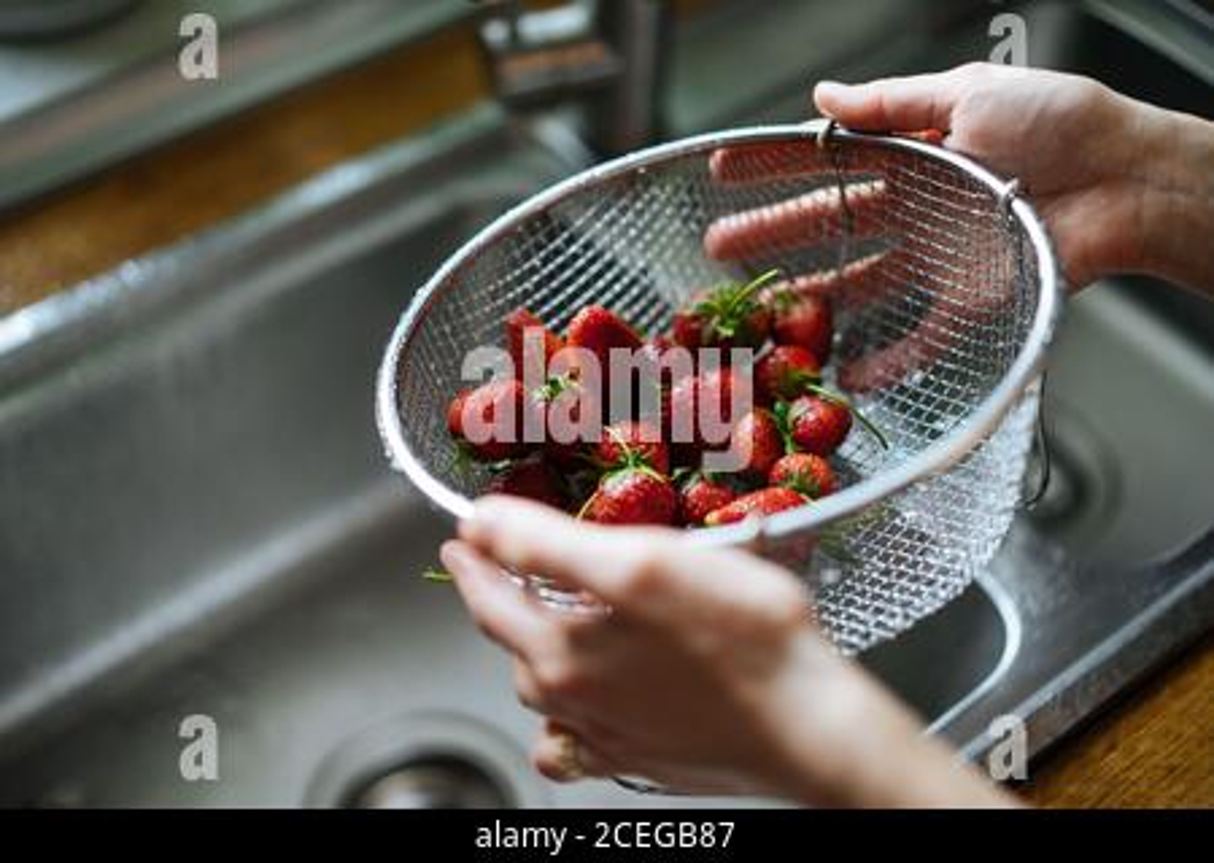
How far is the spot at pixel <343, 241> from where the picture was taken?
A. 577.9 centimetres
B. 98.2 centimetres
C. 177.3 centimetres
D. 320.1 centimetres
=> B. 98.2 centimetres
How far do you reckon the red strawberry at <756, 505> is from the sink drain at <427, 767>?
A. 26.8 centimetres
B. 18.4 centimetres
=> A. 26.8 centimetres
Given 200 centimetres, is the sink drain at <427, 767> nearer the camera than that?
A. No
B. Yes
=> B. Yes
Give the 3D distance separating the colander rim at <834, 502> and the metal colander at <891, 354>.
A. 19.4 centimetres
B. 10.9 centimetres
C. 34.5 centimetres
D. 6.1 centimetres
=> A. 19.4 centimetres
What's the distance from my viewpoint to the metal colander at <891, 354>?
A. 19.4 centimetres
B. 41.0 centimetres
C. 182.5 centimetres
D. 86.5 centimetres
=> D. 86.5 centimetres
